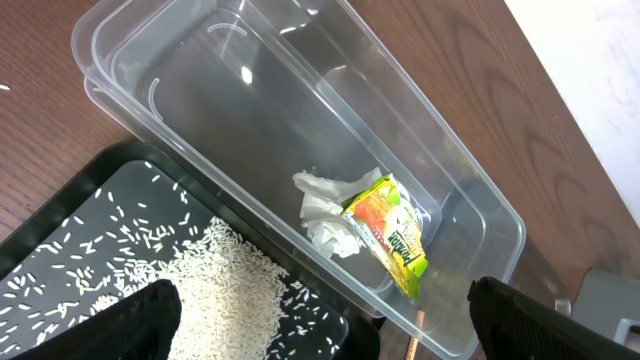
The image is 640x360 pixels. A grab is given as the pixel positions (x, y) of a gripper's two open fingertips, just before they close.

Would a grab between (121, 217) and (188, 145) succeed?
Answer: No

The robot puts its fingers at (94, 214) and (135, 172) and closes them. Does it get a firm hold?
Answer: No

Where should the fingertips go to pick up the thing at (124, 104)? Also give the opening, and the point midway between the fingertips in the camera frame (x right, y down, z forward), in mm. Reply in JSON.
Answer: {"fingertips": [[113, 131], [151, 91]], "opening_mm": 29, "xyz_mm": [-104, -38, 177]}

